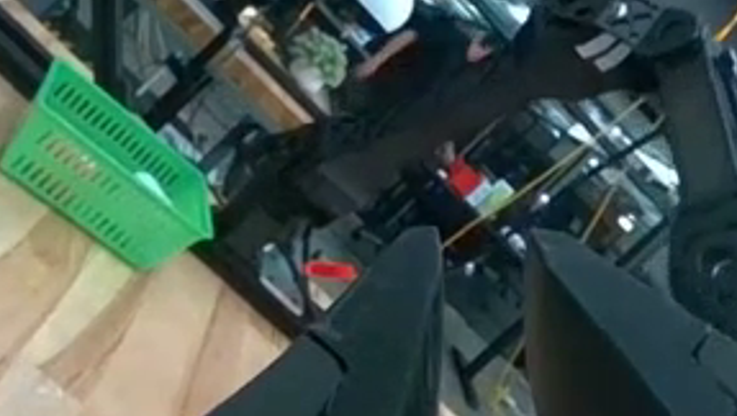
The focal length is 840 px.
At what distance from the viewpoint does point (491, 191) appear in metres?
4.391

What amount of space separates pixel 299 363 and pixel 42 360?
16.55 inches

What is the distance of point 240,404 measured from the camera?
65mm

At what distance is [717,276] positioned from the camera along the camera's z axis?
400 millimetres

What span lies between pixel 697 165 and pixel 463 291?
15.010 feet

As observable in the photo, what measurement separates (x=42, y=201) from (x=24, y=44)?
0.656ft

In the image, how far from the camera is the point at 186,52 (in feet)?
5.484

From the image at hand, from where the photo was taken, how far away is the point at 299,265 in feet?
2.559

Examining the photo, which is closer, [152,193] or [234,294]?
[152,193]

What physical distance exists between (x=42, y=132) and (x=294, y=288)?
0.291 meters

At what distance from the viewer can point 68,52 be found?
0.784 m

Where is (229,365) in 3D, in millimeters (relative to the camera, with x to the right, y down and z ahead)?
(-98, 112, 623)

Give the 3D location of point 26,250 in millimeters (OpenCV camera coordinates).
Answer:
(-204, 24, 519)

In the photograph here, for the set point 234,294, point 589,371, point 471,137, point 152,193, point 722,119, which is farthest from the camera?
point 234,294

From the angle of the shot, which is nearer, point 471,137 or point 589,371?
point 589,371

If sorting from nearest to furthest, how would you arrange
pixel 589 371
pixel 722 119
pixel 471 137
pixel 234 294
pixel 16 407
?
pixel 589 371 < pixel 16 407 < pixel 722 119 < pixel 471 137 < pixel 234 294

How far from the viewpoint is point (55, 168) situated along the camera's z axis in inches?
22.41

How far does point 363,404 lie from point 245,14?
5.862 feet

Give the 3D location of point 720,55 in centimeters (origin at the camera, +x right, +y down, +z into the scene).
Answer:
(22.5, -9.7, 51.2)

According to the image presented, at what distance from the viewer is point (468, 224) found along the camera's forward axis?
4402mm

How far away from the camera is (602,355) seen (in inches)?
2.95

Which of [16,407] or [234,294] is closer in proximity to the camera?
[16,407]
